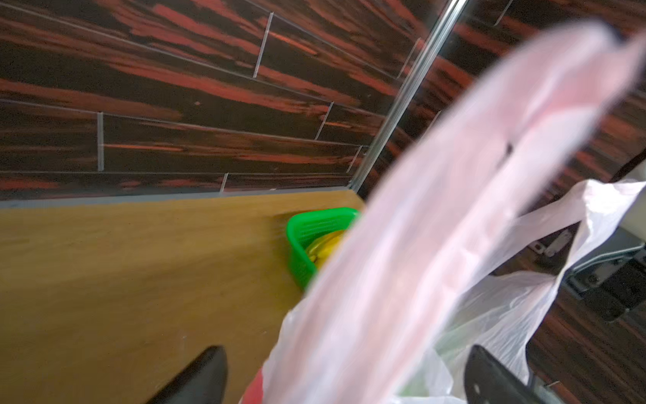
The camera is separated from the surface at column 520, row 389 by 0.07 metres.
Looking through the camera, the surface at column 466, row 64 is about 0.71 metres away.
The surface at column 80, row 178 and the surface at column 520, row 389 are 0.64 metres apart.
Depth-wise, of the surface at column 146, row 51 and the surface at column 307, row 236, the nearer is the surface at column 146, row 51.
